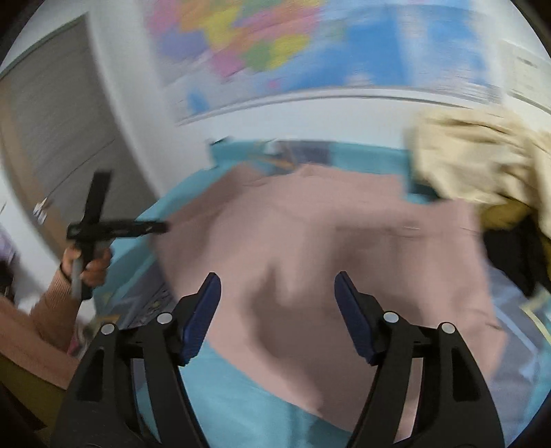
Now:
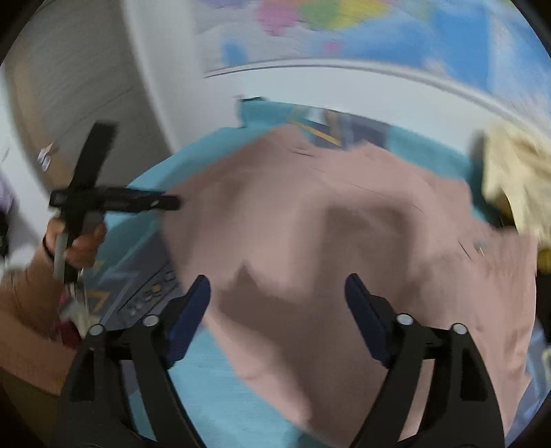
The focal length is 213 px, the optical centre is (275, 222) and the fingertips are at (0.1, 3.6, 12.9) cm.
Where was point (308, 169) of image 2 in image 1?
[270, 194]
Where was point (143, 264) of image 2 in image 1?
[144, 288]
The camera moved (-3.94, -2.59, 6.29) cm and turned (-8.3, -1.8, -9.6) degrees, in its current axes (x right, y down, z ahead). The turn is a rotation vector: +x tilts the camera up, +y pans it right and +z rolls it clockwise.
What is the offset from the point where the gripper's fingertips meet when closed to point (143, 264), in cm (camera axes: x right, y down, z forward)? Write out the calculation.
In image 1: (144, 288)
Lens distortion: too large to triangulate
Depth ~ 23.9 cm
Right of the camera ~ -17.6 cm
Down from the camera ~ 5.6 cm
Offset = (right, down, depth) - fingertips = (-17.6, 5.6, 23.9) - (0.1, 3.6, 12.9) = (-17.7, 2.0, 11.0) cm
Between the fingers? no
